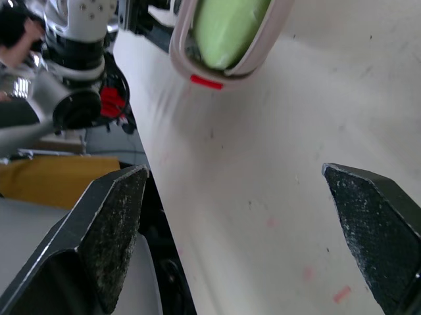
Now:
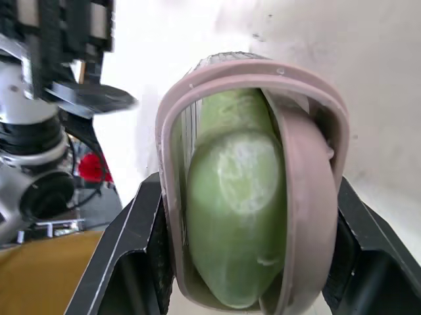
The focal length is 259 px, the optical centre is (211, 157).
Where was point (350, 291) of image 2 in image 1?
on the gripper
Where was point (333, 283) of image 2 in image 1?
on the gripper
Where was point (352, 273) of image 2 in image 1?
on the gripper
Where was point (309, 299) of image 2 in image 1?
on the gripper
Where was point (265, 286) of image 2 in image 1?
on the gripper
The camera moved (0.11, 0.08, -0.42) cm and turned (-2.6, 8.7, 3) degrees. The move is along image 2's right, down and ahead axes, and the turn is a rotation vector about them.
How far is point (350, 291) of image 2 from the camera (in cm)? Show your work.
Match in image 1: it moves with the camera, so can't triangulate
Depth by eye ≈ 6.1 cm
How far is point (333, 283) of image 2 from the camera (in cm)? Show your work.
Match in image 1: it moves with the camera, so can't triangulate
Depth by eye ≈ 6.5 cm
